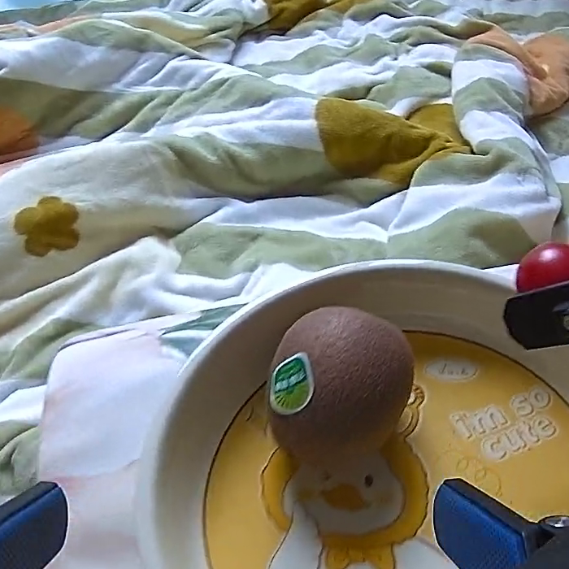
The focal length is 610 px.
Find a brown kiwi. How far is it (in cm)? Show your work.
Location: (359, 363)
Edges: (305, 461), (368, 313)
Size in pixels = √((368 − 305)² + (461 − 313)²) = 161 px
Real size ≈ 5.6 cm
Depth = focal length × real size / size in pixels = 610 × 5.6 / 161 = 21.2 cm
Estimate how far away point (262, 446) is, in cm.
22.6
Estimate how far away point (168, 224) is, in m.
0.575
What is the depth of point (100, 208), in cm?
56.0
